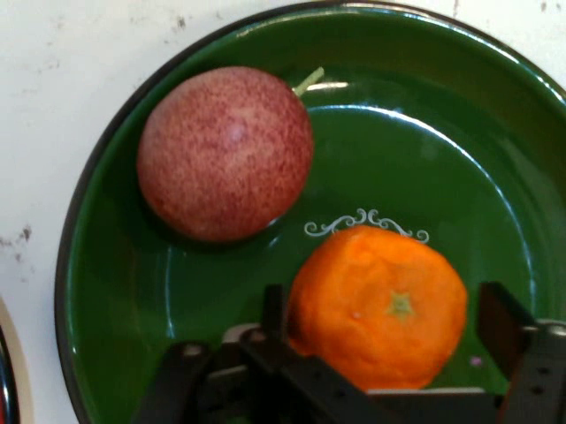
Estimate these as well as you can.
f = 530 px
What is the depth value of the speckled red fruit at (226, 150)?
[A] 174 mm
[B] 90 mm
Answer:
A
Is the point at (499, 102) more distant from the camera than 100 mm?
[A] Yes
[B] No
Answer:
A
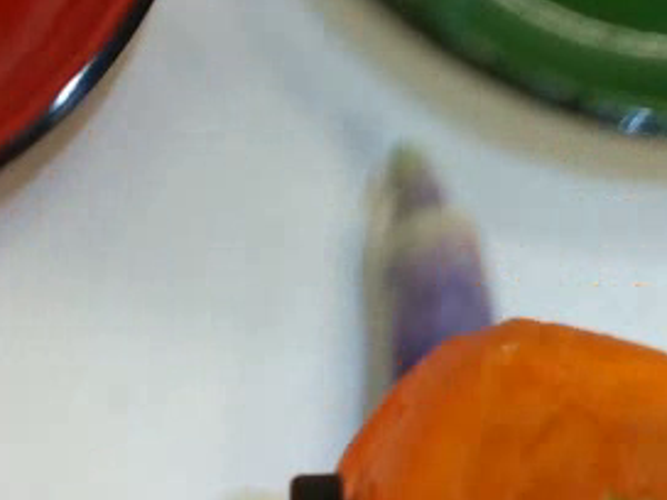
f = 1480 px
What is the depth value of the point at (214, 422)?
[A] 54 mm
[B] 101 mm
[C] 365 mm
[D] 193 mm
Answer:
C
Is the point at (224, 106) more distant from the camera than 200 mm?
[A] Yes
[B] No
Answer:
A
